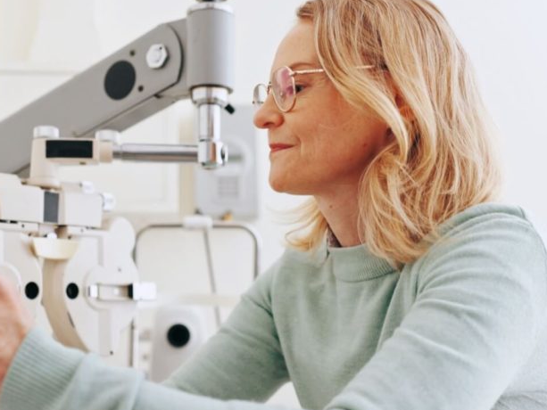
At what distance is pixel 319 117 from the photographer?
43.0 inches

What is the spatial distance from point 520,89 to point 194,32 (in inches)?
60.3

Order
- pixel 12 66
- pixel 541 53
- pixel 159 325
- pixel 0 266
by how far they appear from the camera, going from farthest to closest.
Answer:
1. pixel 541 53
2. pixel 12 66
3. pixel 159 325
4. pixel 0 266

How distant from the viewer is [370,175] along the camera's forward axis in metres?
1.09

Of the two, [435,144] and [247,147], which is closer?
[435,144]

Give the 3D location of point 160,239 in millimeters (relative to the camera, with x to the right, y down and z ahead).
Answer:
(-343, 104, 2078)

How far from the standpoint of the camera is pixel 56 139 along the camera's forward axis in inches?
42.2

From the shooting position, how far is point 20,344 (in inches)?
24.3

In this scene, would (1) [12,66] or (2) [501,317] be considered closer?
(2) [501,317]

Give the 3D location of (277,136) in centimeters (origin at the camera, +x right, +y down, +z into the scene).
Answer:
(1, -11, 113)

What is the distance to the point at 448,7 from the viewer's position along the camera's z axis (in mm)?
2343

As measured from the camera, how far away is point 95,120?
1.22m

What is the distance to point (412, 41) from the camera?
111 centimetres

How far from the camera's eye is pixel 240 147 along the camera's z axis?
2114 millimetres

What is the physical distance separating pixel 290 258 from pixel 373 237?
258mm

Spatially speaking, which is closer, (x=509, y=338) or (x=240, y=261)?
(x=509, y=338)

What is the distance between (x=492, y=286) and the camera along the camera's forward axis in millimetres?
814

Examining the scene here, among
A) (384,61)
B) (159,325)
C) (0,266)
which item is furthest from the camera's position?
(159,325)

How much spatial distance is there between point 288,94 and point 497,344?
522 mm

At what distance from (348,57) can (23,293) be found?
60 centimetres

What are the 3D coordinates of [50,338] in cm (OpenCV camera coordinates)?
(-21, 13, 64)

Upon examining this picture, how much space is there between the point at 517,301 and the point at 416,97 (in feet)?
1.25

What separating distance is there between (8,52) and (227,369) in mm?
1402
